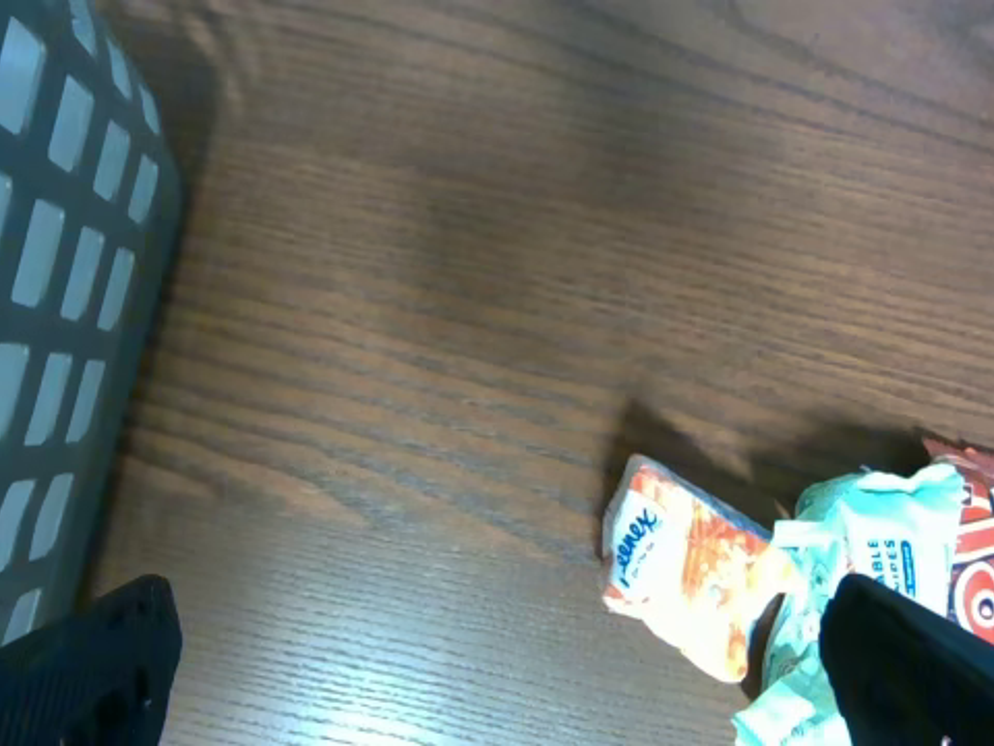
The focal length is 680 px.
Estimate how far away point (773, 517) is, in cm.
25.8
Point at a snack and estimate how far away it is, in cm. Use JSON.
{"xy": [696, 570], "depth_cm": 21.5}
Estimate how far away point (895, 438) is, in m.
0.262
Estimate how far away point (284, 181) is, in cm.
26.8
